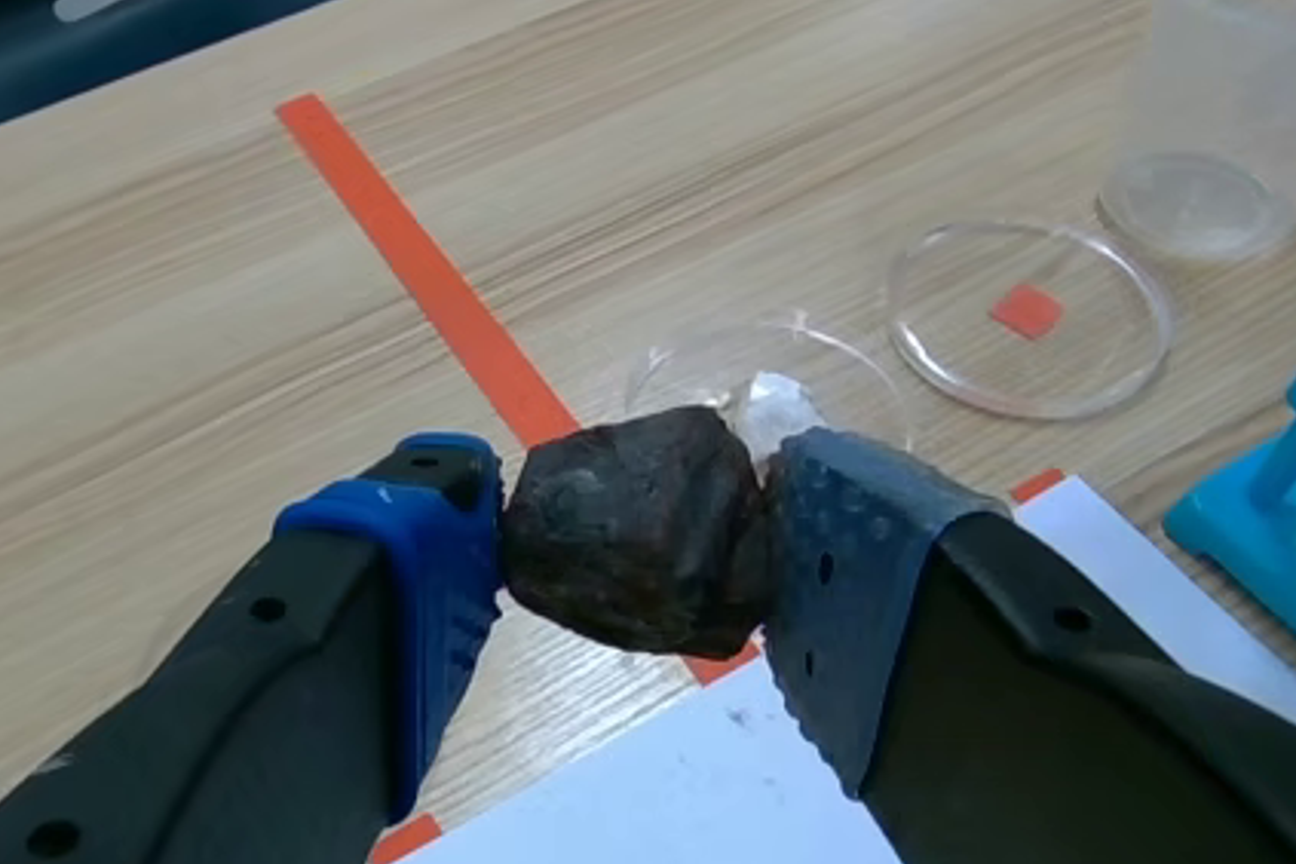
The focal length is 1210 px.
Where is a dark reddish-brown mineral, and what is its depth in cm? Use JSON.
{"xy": [632, 522], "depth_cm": 12.2}
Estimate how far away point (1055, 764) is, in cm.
8.5
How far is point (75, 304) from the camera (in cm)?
44.3
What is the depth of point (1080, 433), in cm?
37.6
